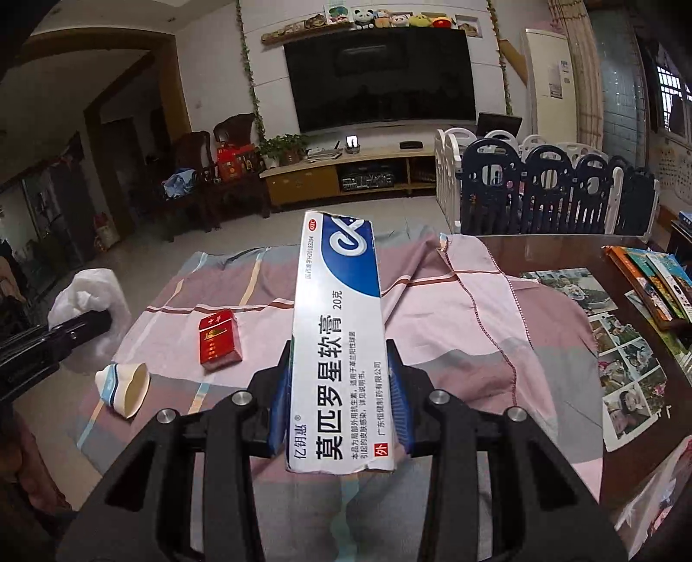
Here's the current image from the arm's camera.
**Question:** What distance is the red cigarette pack at (219, 338) from the camera at? Answer in metres. Number only.
**Answer:** 0.33

**Question:** Quick one: depth of the dark wooden table at (559, 253)? Answer in metres. Number only.
**Answer:** 0.41

**Question:** At what distance from the camera does the surface at (202, 138) appear? Answer in metres. Number only.
**Answer:** 2.27

